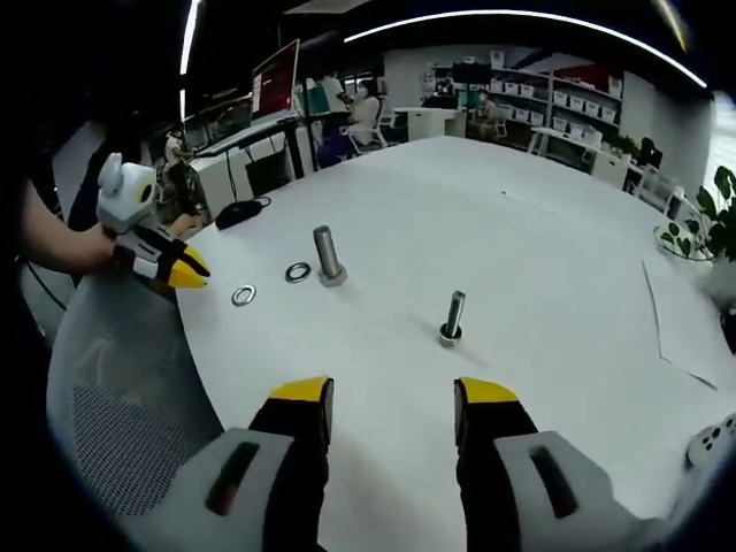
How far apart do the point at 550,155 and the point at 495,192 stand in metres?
4.239

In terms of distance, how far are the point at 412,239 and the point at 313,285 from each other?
0.494 ft

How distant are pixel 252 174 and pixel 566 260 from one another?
2.304 meters

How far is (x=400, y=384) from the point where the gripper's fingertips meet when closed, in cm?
6.6

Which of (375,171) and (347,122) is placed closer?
(375,171)

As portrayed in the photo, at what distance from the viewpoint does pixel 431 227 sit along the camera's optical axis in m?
0.365

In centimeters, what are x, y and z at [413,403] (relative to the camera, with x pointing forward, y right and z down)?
(17.1, 2.3, 10.1)

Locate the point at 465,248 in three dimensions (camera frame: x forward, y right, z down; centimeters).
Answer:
(31.6, 10.9, -3.5)

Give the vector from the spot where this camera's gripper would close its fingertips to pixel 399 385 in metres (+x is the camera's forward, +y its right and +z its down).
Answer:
(0.056, 0.001, 0.036)

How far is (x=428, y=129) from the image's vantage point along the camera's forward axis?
9.958ft

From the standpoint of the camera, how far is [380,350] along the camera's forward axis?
0.212 m

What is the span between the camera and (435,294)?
25.7 cm

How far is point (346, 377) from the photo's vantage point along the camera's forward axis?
19.2 cm

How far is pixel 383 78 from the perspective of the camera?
426.4 cm

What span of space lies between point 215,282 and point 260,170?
6.667 feet

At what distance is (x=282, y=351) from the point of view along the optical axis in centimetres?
21.4

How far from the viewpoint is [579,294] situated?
0.766 feet

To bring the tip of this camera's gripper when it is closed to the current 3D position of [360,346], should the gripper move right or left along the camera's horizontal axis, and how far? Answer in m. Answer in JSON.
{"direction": "left", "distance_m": 0.033}

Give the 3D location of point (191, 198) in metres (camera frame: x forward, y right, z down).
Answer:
(2.478, -2.710, -1.069)

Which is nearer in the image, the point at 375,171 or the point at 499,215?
the point at 499,215

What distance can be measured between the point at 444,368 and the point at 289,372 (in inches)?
5.44

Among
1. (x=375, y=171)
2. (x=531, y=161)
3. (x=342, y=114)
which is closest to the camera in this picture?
(x=375, y=171)

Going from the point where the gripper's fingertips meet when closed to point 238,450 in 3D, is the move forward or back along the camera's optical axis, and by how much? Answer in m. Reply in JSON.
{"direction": "back", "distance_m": 0.079}

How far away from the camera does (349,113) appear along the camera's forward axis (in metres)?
2.153

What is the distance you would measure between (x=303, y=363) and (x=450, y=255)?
0.717ft

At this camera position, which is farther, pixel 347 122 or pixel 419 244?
pixel 347 122

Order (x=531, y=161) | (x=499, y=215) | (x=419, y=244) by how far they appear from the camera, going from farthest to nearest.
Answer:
(x=531, y=161)
(x=499, y=215)
(x=419, y=244)
